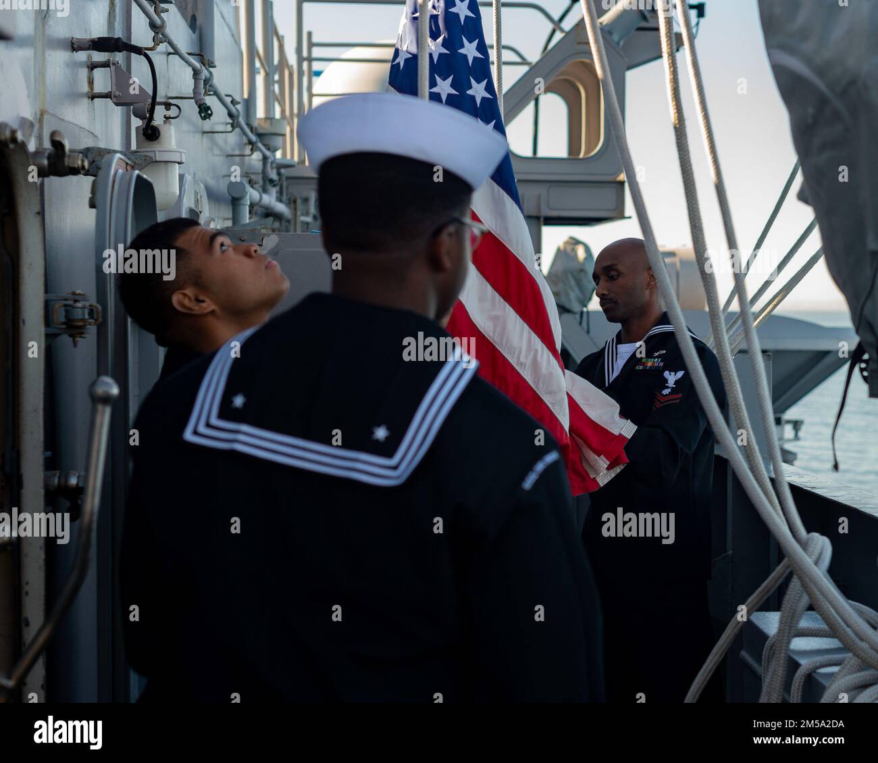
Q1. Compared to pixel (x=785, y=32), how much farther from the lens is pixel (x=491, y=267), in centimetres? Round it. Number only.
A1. 124

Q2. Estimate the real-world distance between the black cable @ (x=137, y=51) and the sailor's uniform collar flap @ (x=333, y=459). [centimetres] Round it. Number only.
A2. 152

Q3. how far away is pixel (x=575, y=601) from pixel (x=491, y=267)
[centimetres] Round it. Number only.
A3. 156

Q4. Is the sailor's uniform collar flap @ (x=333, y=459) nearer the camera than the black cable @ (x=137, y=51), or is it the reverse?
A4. sailor's uniform collar flap

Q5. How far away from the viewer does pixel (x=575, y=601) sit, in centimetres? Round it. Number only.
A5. 185

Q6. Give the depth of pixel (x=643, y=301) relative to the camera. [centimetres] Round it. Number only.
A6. 391

